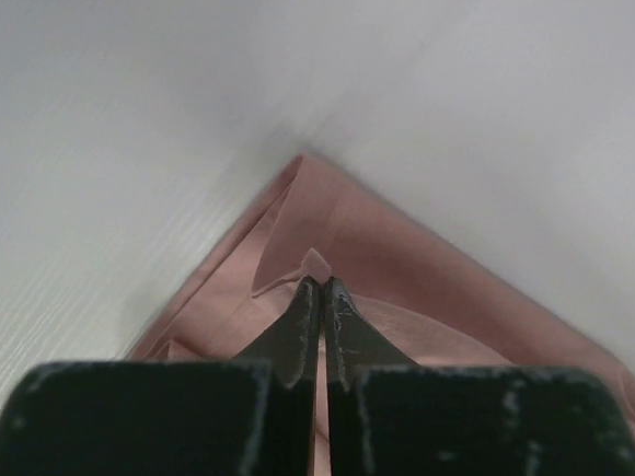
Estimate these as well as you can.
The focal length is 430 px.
1. From the camera, how far is the spot at (514,317)? [centimetres]
20.7
2. From the camera, how far is the spot at (561,170)? [centimetres]
18.9
3. From the camera, how far is the spot at (413,128)? [centimetres]
18.0
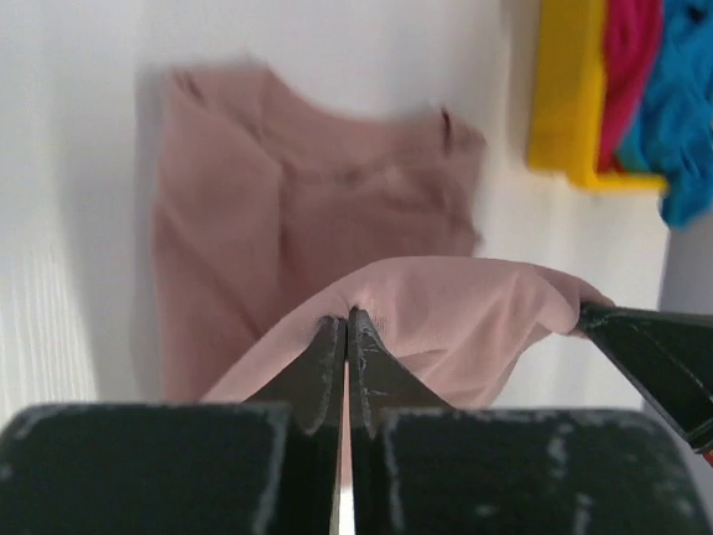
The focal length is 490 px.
4. From the camera, how far is the spot at (160,77)? [centimetres]
22.2
5. From the camera, how far is the spot at (284,217)? [centimetres]
27.5
6. From the camera, how far is the spot at (633,254)? [centimetres]
56.0
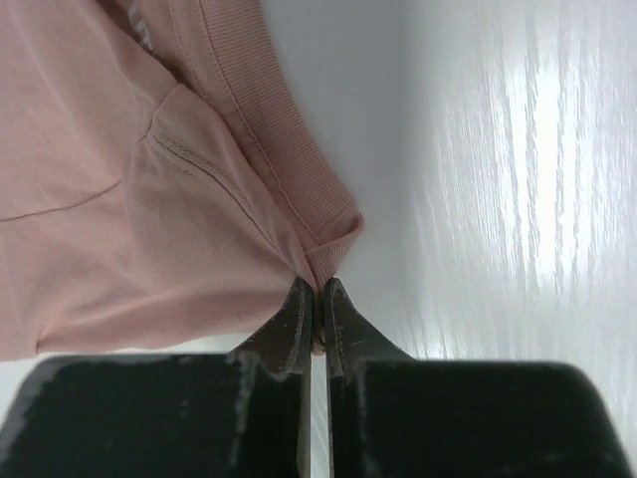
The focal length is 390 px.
7. From the camera, how far is the spot at (116,216)? [centimetres]
17.3
8. From the camera, how far is the spot at (272,216)? [centimetres]
15.1
9. From the camera, how far is the spot at (59,330)? [centimetres]
20.5
